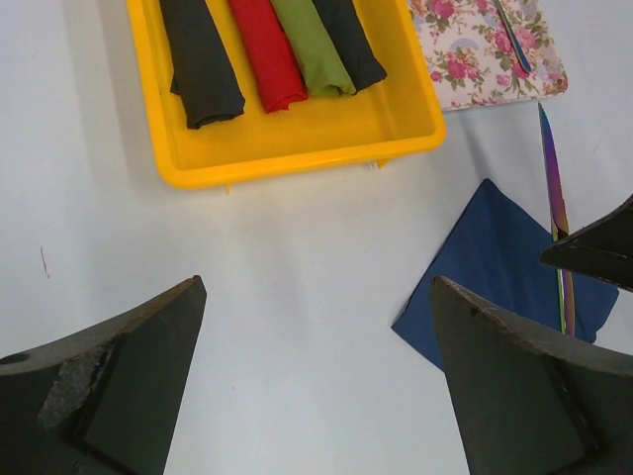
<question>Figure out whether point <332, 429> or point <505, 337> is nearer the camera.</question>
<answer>The nearer one is point <505, 337>.</answer>
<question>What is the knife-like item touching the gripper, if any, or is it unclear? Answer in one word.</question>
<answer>Unclear</answer>
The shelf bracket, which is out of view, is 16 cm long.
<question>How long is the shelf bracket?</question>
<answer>The shelf bracket is 16 cm long.</answer>
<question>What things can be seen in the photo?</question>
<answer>There is a yellow tray with rolled cloths, a floral mat with a utensil on it, a folded navy cloth, a rainbow-coloured knife and dark gripper fingers on a white surface.</answer>
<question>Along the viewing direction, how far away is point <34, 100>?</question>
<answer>About 12.6 inches.</answer>
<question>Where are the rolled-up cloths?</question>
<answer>The rolled-up cloths are in the yellow tray.</answer>
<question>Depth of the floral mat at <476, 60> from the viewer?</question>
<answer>I'd say 17.7 inches.</answer>
